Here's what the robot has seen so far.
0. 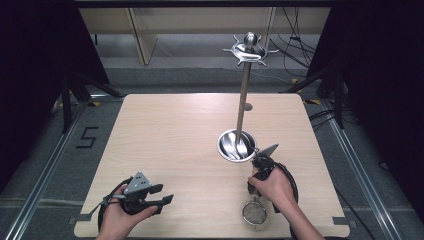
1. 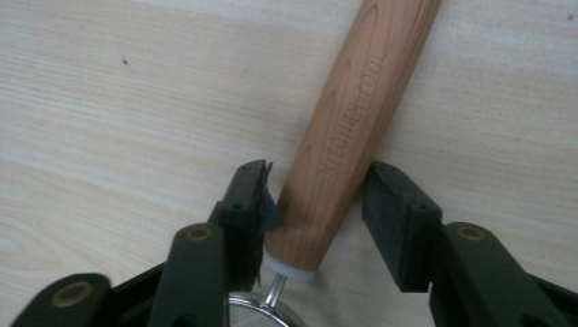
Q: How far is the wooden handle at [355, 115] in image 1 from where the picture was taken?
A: 0.10 metres
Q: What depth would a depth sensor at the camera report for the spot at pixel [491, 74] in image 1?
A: 0.10 metres
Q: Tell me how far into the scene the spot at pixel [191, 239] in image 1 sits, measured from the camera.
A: 0.07 metres
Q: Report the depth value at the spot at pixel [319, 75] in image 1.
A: 0.11 metres
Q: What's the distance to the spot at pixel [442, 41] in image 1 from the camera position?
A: 0.10 metres
